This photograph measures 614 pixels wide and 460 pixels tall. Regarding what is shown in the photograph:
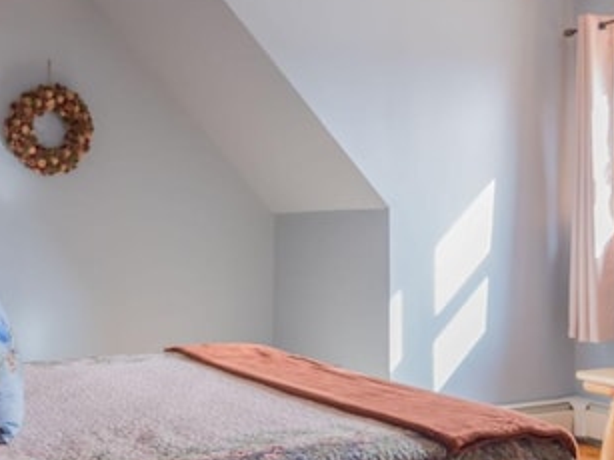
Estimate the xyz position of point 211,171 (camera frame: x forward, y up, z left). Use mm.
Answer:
(4622, 336, 550)

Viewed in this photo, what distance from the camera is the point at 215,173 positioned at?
183 inches

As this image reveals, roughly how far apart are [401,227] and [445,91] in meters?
0.71

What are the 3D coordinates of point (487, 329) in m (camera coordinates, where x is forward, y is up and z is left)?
(4.28, -0.50, -0.90)

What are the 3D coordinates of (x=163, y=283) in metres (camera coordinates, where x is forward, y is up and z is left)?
(4.46, -0.29, 0.80)

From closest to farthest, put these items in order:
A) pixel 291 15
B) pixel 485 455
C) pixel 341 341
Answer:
pixel 485 455 < pixel 291 15 < pixel 341 341

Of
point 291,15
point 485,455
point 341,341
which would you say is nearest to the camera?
point 485,455

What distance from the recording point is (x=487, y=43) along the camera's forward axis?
4217mm

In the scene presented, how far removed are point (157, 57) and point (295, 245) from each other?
4.23 ft

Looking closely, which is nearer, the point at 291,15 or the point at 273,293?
the point at 291,15

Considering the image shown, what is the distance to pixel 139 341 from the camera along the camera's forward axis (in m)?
4.37

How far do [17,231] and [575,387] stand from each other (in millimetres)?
3055

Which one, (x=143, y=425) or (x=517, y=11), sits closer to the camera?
(x=143, y=425)

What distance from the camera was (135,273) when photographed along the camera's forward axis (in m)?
4.37

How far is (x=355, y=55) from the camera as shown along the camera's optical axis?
150 inches

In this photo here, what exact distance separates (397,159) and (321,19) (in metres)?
0.75

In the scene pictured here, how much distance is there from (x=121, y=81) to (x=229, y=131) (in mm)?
640

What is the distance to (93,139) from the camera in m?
4.23

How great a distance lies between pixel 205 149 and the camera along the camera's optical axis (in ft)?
15.1

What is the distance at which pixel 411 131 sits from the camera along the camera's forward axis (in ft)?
13.1

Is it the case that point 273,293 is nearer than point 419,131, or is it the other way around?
point 419,131

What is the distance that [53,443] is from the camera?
1737 mm

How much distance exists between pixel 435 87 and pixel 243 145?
1.05m
